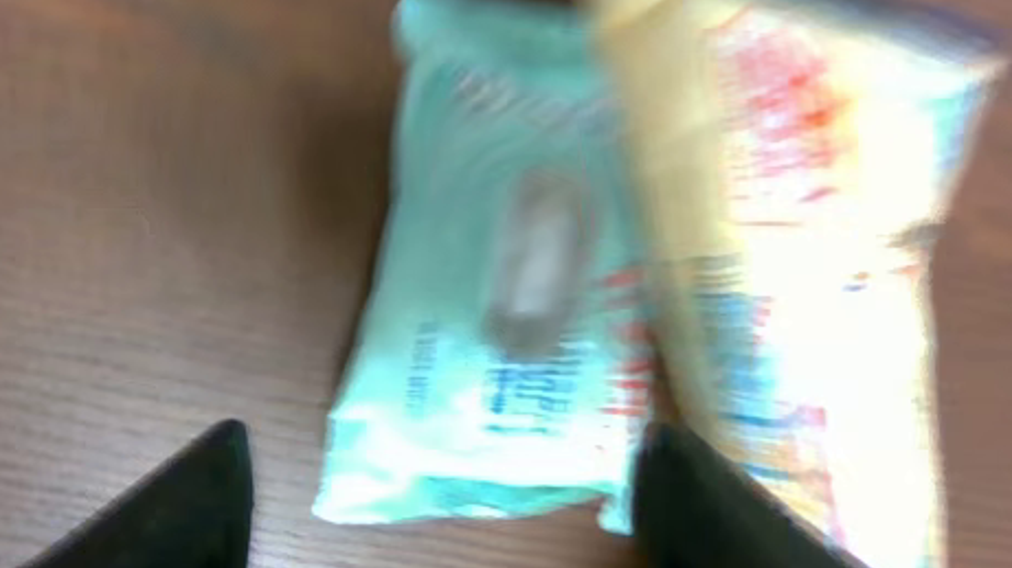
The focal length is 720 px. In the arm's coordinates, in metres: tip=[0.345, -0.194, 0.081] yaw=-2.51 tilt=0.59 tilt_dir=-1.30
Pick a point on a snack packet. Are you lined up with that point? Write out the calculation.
Snack packet: pixel (492, 409)
Where the gripper would land: (367, 389)
Offset right in the picture ≈ 0.027 m
Offset up in the picture ≈ -0.004 m
Picture right, in the arm's axes = (cos(yaw), sin(yaw)) = (cos(-2.51), sin(-2.51)) = (-0.807, -0.590)
Picture up, in the arm's axes = (-sin(yaw), cos(yaw)) = (0.590, -0.807)
Move = offset right × picture right + offset up × picture up = 0.027 × (-0.807, -0.590) + (-0.004) × (0.590, -0.807) = (-0.024, -0.013) m
Goal = tip + move = (0.345, -0.194) + (-0.024, -0.013) = (0.321, -0.207) m
Length of the move = √((-0.024)² + (-0.013)²) = 0.027 m
Lined up (within 0.02 m)? 0.027 ≥ 0.02, so no
